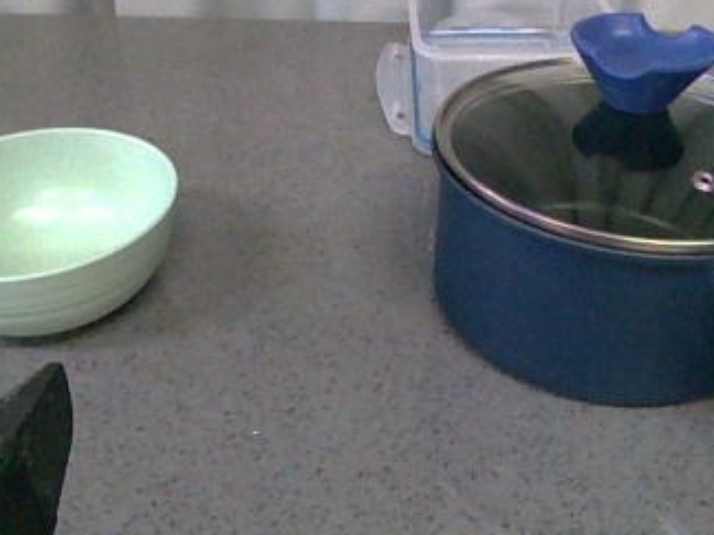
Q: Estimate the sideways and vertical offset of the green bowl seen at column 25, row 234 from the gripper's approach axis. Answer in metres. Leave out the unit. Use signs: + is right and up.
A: (-0.176, -0.180)
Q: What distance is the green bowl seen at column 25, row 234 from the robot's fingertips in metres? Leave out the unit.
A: 0.399
